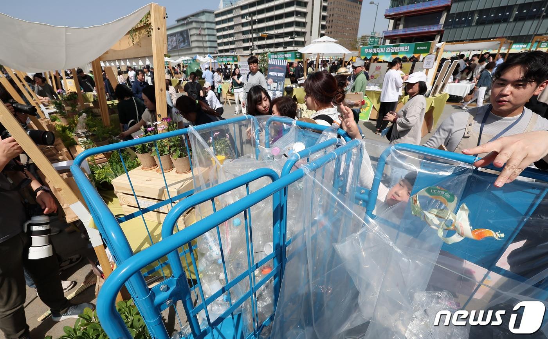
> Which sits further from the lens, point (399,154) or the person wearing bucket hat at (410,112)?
the person wearing bucket hat at (410,112)
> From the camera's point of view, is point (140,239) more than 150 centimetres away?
yes
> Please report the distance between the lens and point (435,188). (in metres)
about 1.504 metres
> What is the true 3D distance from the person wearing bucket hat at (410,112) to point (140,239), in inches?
about 124.7 inches
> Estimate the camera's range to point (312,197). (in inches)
about 49.7 inches
